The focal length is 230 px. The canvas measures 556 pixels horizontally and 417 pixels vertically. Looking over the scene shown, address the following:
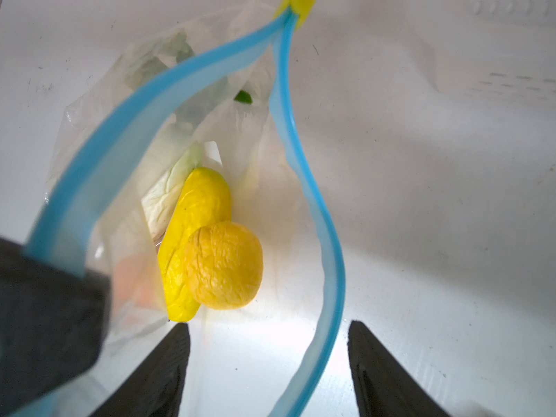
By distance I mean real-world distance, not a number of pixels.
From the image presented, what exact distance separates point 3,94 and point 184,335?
1.778ft

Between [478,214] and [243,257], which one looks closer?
[243,257]

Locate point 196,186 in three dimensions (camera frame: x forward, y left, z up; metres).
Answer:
(0.182, 0.065, 0.017)

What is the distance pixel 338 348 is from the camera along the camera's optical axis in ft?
0.629

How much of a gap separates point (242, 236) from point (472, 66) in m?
0.203

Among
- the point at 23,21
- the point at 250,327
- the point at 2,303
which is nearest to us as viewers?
the point at 2,303

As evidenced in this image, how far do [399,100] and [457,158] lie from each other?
59 mm

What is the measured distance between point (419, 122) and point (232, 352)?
0.243m

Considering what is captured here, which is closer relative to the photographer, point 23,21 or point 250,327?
point 250,327

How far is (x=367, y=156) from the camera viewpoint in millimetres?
193

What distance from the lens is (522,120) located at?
0.542 feet

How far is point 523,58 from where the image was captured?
16.6 centimetres

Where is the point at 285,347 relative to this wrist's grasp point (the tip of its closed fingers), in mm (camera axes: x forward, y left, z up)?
(109, -11, -64)

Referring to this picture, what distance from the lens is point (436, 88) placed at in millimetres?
181

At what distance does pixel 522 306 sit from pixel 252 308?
192 millimetres

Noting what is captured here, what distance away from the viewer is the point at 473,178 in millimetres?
172

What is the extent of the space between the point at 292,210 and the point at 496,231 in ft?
0.472

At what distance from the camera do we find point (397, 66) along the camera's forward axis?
0.622 ft

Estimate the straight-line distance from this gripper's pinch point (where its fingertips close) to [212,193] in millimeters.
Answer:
116

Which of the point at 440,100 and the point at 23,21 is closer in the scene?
the point at 440,100

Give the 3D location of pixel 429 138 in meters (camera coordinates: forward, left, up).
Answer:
(0.180, -0.114, 0.050)

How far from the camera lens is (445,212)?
0.575 ft

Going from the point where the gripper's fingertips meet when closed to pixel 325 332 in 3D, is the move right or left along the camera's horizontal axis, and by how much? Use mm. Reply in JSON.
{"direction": "right", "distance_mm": 43}

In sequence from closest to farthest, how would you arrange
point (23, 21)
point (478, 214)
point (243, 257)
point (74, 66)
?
point (243, 257), point (478, 214), point (74, 66), point (23, 21)

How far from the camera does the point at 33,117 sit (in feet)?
1.090

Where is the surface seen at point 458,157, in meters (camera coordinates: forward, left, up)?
(0.175, -0.131, 0.035)

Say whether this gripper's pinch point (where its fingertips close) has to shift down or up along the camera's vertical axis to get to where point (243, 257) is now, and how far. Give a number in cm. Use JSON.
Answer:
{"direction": "up", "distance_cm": 1.9}
